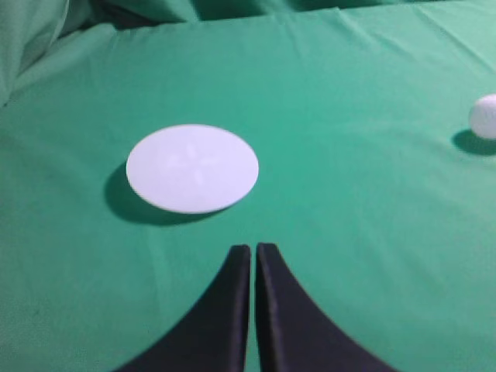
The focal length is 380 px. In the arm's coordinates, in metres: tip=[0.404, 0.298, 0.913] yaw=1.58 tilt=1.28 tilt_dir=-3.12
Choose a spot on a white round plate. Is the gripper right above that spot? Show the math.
White round plate: pixel (188, 168)
Going straight down, the gripper lands: below the picture
Gap right in the picture ≈ -0.063 m
Gap up in the picture ≈ 0.198 m
Picture right, in the arm's axes = (cos(yaw), sin(yaw)) = (cos(1.58), sin(1.58)) = (-0.009, 1.000)
Picture up, in the arm's axes = (-sin(yaw), cos(yaw)) = (-1.000, -0.009)
Move = gap right × picture right + gap up × picture up = -0.063 × (-0.009, 1.000) + 0.198 × (-1.000, -0.009) = (-0.197, -0.065) m
Target = tip + move = (0.404, 0.298) + (-0.197, -0.065) = (0.207, 0.233) m
Distance to move = √((-0.197)² + (-0.065)²) = 0.207 m
Lined up (within 0.02 m)? 0.207 ≥ 0.02, so no
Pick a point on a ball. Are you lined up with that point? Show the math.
Ball: pixel (483, 114)
Going straight down, the gripper lands: below the picture
Gap right in the picture ≈ 0.198 m
Gap up in the picture ≈ 0.225 m
Picture right, in the arm's axes = (cos(yaw), sin(yaw)) = (cos(1.58), sin(1.58)) = (-0.009, 1.000)
Picture up, in the arm's axes = (-sin(yaw), cos(yaw)) = (-1.000, -0.009)
Move = gap right × picture right + gap up × picture up = 0.198 × (-0.009, 1.000) + 0.225 × (-1.000, -0.009) = (-0.227, 0.196) m
Target = tip + move = (0.404, 0.298) + (-0.227, 0.196) = (0.177, 0.494) m
Distance to move = √((-0.227)² + 0.196²) = 0.300 m
Lined up (within 0.02 m)? 0.300 ≥ 0.02, so no
